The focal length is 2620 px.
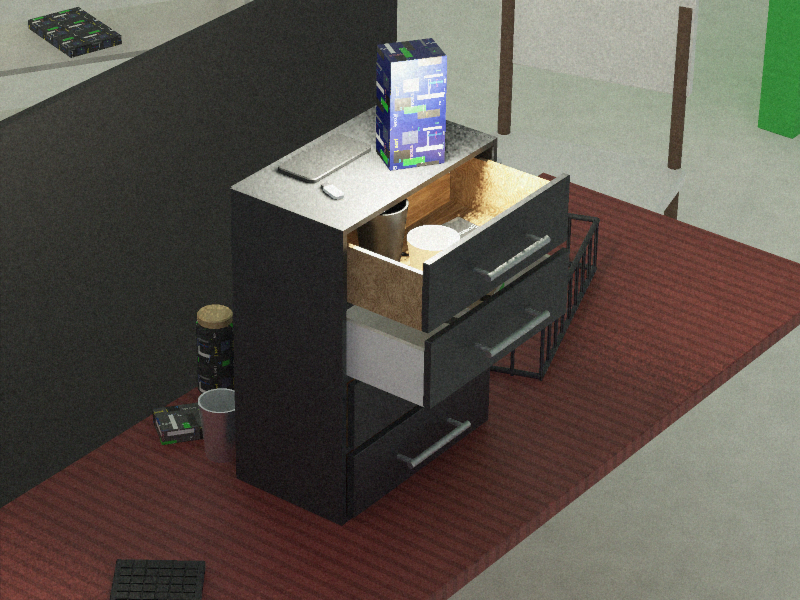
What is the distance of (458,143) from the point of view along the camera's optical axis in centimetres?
392.2

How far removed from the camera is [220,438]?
4.04 meters

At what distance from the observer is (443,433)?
406.9 centimetres

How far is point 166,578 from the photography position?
12.409ft

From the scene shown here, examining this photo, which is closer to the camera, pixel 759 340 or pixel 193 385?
pixel 759 340

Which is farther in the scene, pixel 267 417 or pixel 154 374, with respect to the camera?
pixel 154 374

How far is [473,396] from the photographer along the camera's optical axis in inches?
161.76

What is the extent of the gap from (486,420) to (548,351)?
21.6 cm

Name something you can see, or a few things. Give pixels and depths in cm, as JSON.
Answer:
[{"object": "jar", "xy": [215, 348], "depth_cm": 418.3}]

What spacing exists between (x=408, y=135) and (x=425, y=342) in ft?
1.08

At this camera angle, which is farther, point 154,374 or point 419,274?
point 154,374

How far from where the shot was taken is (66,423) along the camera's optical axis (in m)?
4.62

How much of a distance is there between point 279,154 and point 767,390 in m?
1.30

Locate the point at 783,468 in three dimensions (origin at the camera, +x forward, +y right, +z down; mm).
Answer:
(5308, 776, 341)

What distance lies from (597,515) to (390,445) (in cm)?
128.6

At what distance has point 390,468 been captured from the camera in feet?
13.03

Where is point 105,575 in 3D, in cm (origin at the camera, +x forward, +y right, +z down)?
(381.5, -42.8, 40.1)

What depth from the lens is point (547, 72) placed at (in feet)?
22.71
